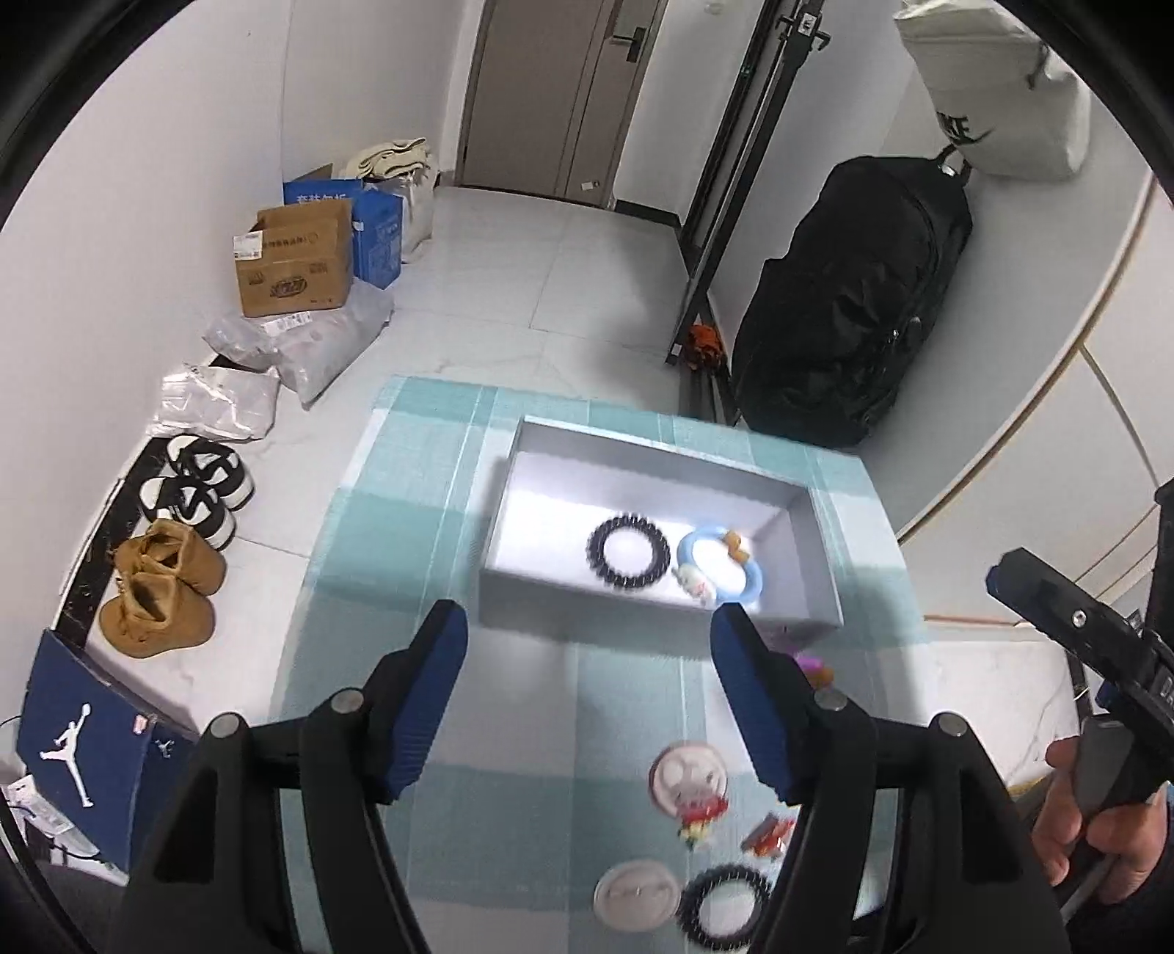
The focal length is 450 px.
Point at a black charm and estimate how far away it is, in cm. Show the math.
Location: (629, 521)
Edge pixels: (609, 520), (648, 585)
Span in pixels = sqrt((648 - 609)^2 + (585 - 520)^2) = 76 px
True span ≈ 4.7 cm
Depth = focal length * true span / span in pixels = 450 * 4.7 / 76 = 27.8 cm
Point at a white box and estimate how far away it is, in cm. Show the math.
Location: (569, 478)
Edge pixels: (651, 651), (686, 450)
Span in pixels = sqrt((686 - 651)^2 + (651 - 450)^2) = 204 px
True span ≈ 11.3 cm
Depth = focal length * true span / span in pixels = 450 * 11.3 / 204 = 24.9 cm
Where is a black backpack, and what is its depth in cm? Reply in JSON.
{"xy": [841, 312], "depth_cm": 42.2}
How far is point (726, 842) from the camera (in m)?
0.173
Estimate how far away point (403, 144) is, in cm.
95.1
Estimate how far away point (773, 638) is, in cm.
21.0
